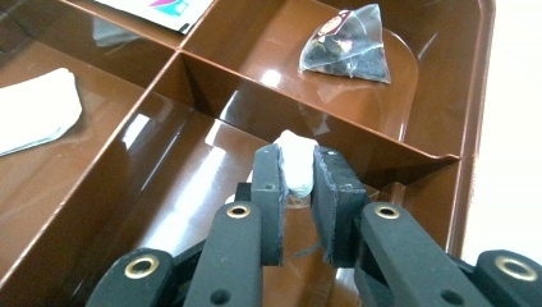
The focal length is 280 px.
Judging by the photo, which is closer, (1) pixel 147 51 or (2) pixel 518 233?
(1) pixel 147 51

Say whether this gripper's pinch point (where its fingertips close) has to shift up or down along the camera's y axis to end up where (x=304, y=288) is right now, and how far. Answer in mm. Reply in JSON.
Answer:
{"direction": "down", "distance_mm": 58}

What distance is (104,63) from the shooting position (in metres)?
0.160

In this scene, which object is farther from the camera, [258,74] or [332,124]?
[258,74]

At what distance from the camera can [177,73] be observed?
12.5cm

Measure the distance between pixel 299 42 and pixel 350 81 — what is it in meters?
0.044

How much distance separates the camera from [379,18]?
15.3cm

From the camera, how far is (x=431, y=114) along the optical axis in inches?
5.71

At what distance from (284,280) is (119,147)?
0.314 feet

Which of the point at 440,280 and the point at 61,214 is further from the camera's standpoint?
the point at 61,214

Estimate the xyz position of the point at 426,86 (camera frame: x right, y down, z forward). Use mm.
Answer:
(94, -41, 167)

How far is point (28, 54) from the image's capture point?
16.7 cm

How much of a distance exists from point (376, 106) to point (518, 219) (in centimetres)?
10.3

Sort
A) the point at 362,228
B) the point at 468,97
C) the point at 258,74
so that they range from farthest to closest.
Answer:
the point at 258,74, the point at 468,97, the point at 362,228

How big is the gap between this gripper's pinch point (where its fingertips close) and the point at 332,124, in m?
0.028

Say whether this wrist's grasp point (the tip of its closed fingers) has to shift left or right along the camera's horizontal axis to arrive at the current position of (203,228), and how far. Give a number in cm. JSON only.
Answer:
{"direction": "left", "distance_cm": 4.4}

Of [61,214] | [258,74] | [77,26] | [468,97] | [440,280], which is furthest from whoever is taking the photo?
[258,74]

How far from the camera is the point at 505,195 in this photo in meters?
0.163

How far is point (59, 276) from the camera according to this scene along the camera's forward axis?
108mm

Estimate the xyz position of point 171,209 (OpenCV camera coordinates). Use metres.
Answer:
(-0.051, 0.028, 0.142)

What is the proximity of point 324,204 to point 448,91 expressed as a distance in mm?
100

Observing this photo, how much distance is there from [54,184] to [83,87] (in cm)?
5.9

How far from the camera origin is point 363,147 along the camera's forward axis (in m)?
0.126

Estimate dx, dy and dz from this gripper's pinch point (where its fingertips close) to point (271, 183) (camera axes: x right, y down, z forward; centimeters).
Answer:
(-0.9, 0.1, -3.4)

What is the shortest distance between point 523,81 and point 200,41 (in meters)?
0.225

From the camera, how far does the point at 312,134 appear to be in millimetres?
133

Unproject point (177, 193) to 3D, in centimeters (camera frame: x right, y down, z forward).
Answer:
(-4.9, 2.1, 14.5)
